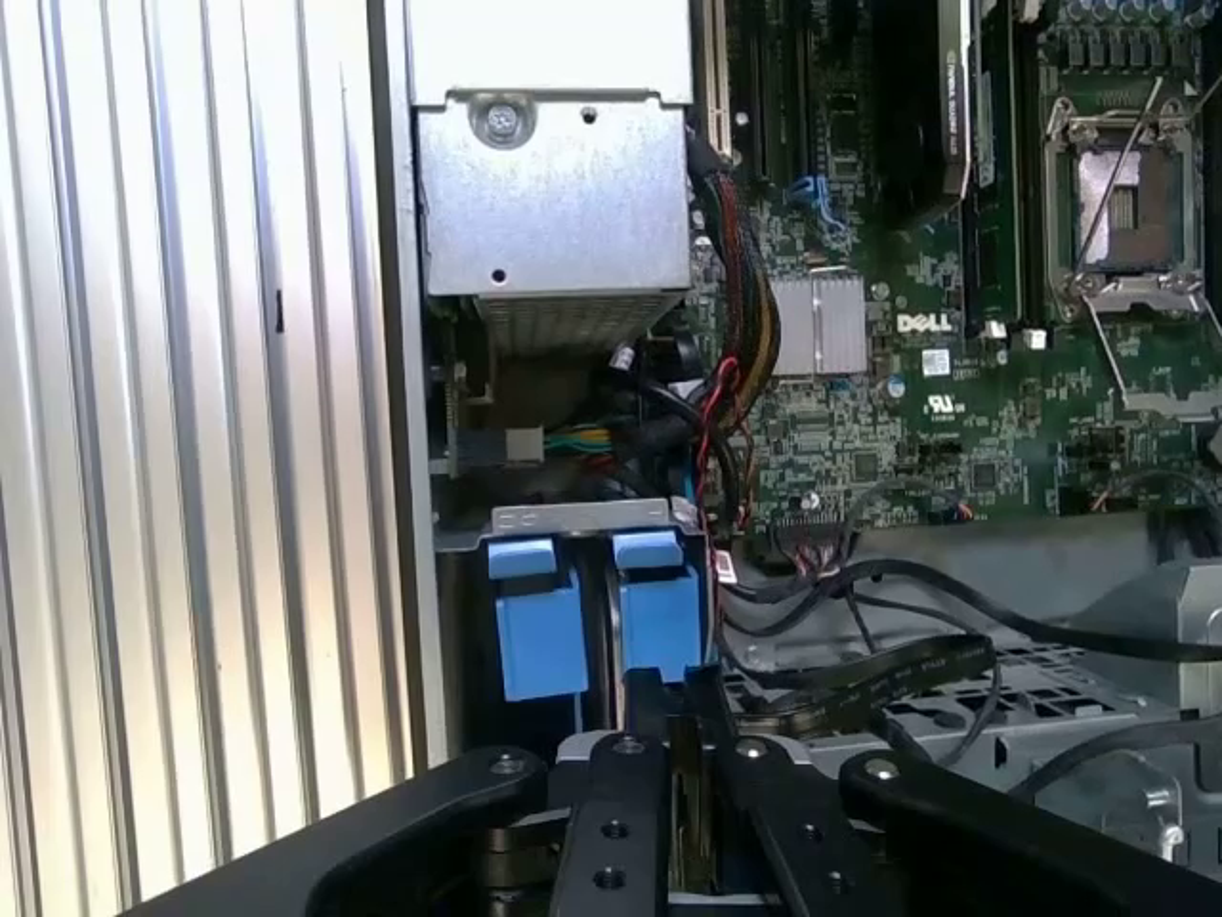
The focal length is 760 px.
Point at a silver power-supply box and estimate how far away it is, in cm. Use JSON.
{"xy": [548, 104], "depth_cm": 17.4}
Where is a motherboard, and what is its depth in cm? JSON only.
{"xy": [1003, 348], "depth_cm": 34.3}
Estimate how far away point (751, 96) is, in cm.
32.3
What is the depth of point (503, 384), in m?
0.314
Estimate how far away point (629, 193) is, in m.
0.178
